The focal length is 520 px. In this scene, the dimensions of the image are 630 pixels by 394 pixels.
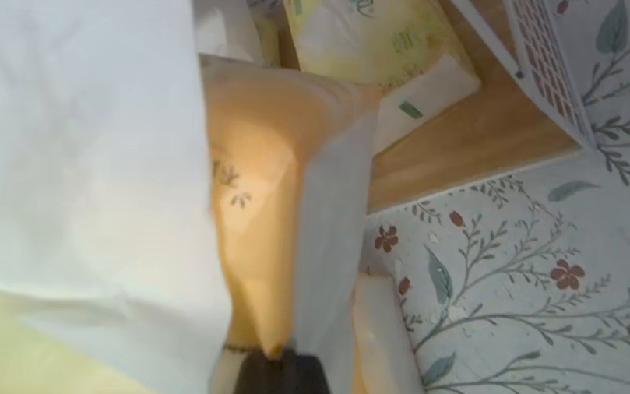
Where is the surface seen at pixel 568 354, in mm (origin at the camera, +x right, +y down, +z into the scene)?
(119, 66, 275)

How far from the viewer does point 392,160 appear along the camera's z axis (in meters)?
0.344

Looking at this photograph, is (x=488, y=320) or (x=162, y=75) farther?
(x=488, y=320)

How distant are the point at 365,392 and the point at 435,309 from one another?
70 millimetres

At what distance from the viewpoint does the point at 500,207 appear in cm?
30.9

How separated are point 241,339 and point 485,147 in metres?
0.243

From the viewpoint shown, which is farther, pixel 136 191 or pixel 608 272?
pixel 608 272

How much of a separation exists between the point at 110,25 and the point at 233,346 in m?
0.055

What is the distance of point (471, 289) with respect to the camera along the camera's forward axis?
0.312 m

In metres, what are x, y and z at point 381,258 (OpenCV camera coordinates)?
(0.041, 0.033, 0.352)

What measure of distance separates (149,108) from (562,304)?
0.842 ft

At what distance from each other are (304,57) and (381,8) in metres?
0.059

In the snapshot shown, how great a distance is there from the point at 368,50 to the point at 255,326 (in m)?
0.237

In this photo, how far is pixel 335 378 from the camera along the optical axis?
0.384 ft

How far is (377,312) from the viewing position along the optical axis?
1.032 ft

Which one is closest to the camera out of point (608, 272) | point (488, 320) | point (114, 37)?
point (114, 37)

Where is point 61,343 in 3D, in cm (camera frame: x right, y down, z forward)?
(-5.2, 2.7, 11.0)

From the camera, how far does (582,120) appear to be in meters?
0.279

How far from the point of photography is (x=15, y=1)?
3.06 inches

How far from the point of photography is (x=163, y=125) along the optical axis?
0.080 meters

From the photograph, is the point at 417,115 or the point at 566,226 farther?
the point at 417,115

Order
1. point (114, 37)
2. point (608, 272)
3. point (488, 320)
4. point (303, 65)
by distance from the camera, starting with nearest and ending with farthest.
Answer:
point (114, 37) → point (608, 272) → point (488, 320) → point (303, 65)

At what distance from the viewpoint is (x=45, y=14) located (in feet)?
0.252
